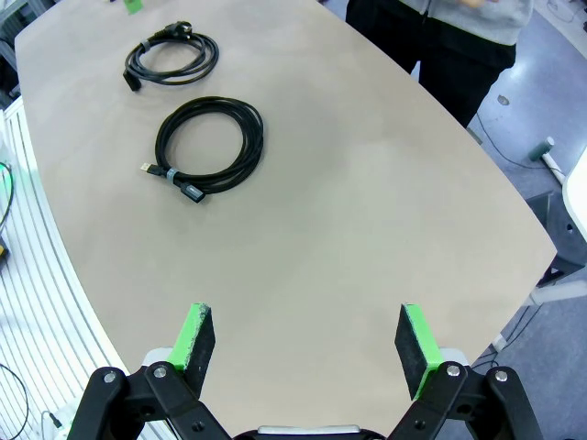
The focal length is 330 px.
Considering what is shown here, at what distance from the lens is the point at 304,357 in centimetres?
37.7

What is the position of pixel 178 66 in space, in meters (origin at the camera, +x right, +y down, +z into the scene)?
(-0.198, -0.273, 0.496)

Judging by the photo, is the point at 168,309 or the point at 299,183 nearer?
the point at 168,309

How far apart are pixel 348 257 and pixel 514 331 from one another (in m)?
1.264

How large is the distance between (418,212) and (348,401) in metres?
0.262

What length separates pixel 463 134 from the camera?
1.522 ft

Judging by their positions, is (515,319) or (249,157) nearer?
(249,157)

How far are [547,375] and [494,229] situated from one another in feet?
4.370

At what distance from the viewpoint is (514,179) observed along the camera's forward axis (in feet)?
4.561

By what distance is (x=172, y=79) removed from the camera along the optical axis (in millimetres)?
487

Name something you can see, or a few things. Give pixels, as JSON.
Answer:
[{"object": "thinner cable", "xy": [191, 190]}]

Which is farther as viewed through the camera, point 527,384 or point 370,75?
point 527,384

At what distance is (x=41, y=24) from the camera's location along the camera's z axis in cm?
56.6

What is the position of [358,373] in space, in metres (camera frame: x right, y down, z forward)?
(0.076, 0.177, 0.372)

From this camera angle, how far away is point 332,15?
533 millimetres

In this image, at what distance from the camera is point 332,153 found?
44.9 cm

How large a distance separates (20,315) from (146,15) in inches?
27.09

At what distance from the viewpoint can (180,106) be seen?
44.9cm
